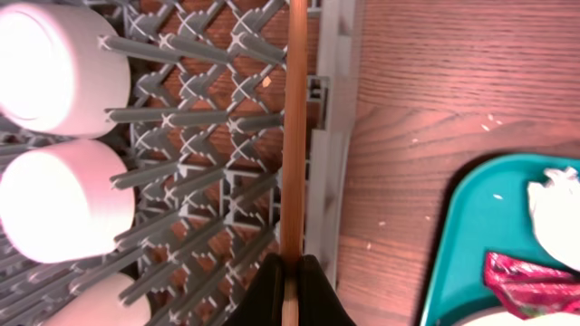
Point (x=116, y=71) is 70 millimetres above the table.
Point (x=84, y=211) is 96 millimetres above the table.
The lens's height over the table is 269 millimetres.
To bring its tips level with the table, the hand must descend 185 millimetres.
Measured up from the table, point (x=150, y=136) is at 29 millimetres.
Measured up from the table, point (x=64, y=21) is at 94 millimetres.
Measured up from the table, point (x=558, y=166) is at 20 millimetres.
